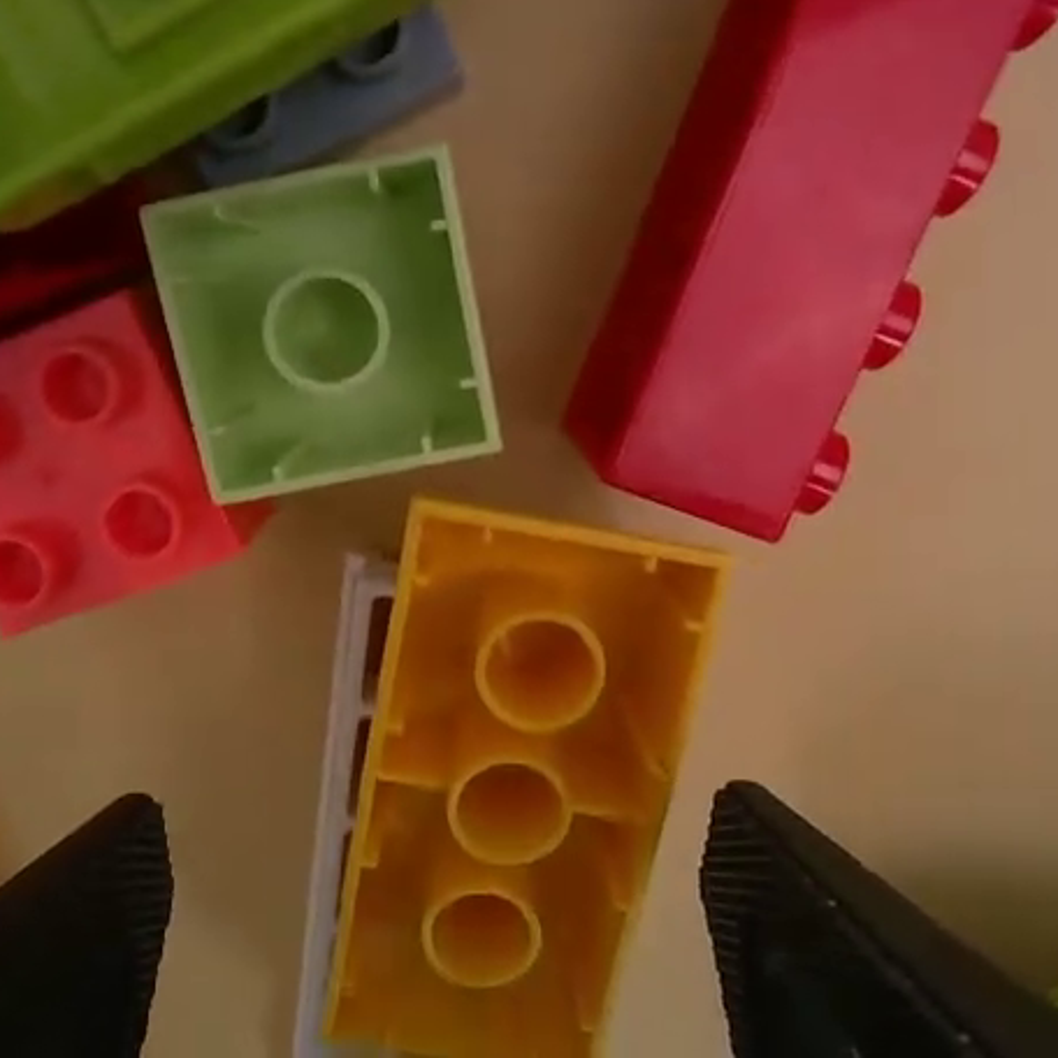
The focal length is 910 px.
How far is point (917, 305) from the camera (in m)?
0.09
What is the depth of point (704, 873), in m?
0.10
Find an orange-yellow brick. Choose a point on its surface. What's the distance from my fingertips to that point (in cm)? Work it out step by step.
Where the fingertips would meet: at (439, 838), depth ≈ 9.5 cm
Orange-yellow brick: at (509, 815), depth ≈ 10.1 cm
Ahead = object depth - fingertip depth = 10.1 - 9.5 = 0.6 cm
Right of the fingertips ≈ 0.8 cm
Down from the fingertips ≈ 0.0 cm
Straight-line distance = sqrt(ahead^2 + right^2 + down^2) = sqrt(0.6^2 + 0.8^2 + 0.0^2) = 1.0 cm
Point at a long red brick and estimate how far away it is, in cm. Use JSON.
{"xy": [787, 223], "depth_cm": 8.5}
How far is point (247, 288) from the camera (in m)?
0.10
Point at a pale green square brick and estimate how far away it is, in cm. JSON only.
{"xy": [325, 323], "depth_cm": 10.0}
